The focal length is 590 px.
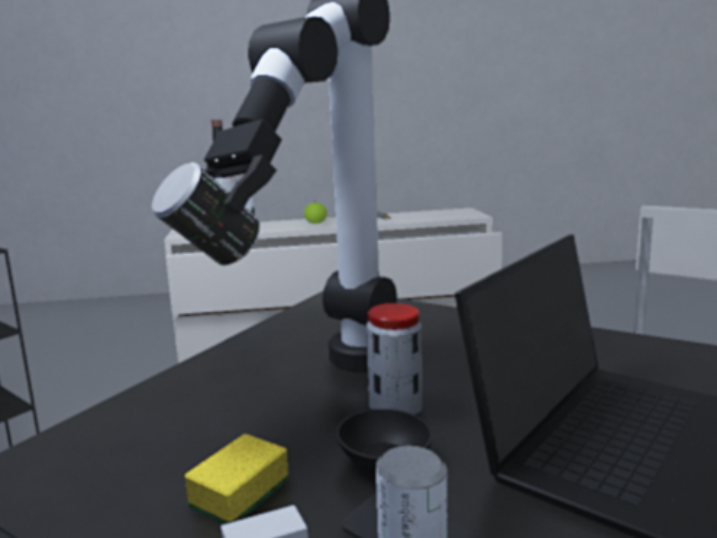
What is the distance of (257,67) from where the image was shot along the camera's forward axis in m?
0.771

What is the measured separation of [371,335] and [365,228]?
0.191 meters

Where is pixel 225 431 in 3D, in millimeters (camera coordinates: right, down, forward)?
(-177, 212, 769)

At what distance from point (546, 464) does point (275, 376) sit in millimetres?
418

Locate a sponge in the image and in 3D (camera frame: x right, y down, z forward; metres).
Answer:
[236,479], at (-0.126, 0.215, 0.603)

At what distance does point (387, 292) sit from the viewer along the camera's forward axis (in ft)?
3.082

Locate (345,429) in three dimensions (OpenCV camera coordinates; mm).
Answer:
(-18, 193, 723)

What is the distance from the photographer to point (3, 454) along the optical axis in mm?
715

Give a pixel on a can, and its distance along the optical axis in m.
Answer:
(204,215), 0.632 m

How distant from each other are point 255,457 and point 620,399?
0.486 m

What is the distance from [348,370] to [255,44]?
1.645 feet

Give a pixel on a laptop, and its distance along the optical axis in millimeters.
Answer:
(611,424), 761 millimeters

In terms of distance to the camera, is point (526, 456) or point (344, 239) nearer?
point (526, 456)

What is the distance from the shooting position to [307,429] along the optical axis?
773 millimetres

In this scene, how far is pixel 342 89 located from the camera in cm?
84.3

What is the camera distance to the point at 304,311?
122.3 centimetres

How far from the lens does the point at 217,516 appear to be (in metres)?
0.598

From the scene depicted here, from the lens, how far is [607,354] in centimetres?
99.1
